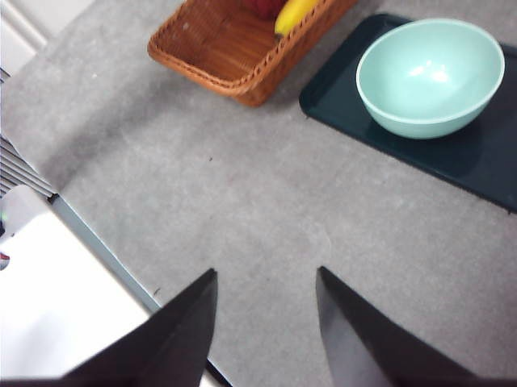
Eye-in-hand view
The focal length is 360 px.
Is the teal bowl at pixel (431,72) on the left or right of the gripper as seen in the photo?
Right.
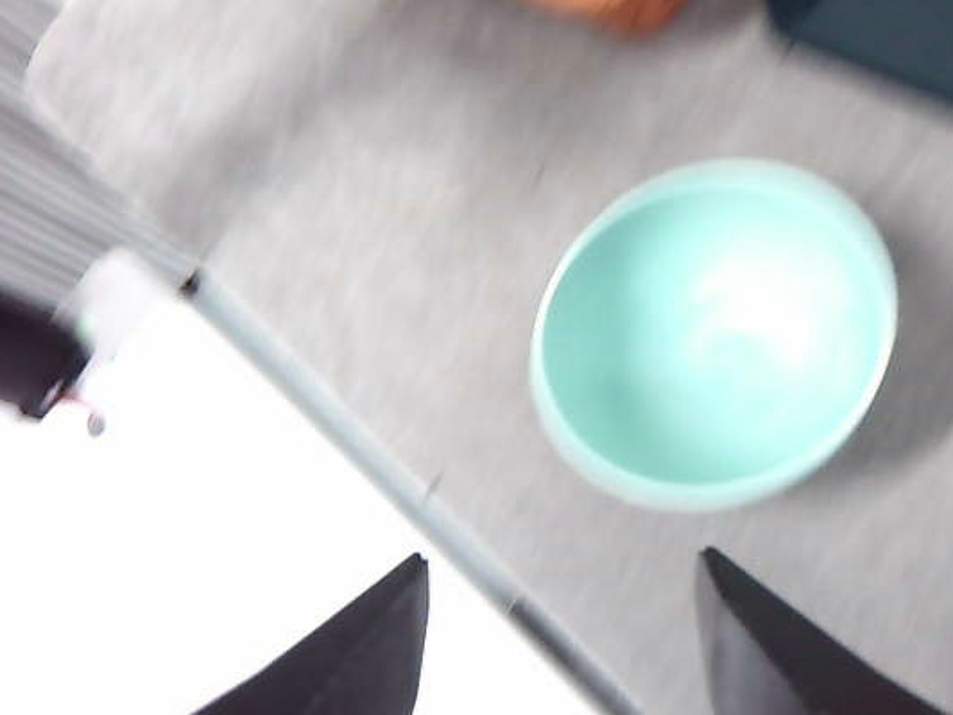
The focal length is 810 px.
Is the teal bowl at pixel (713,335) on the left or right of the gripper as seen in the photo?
Right.
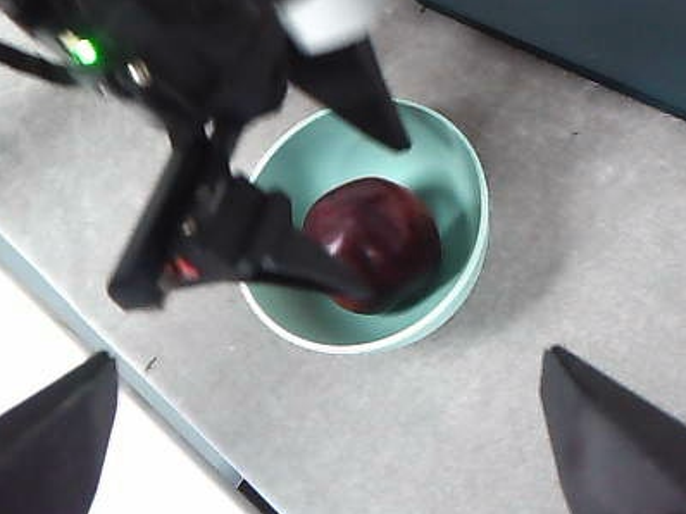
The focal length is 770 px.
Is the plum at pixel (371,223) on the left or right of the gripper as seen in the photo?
Right.
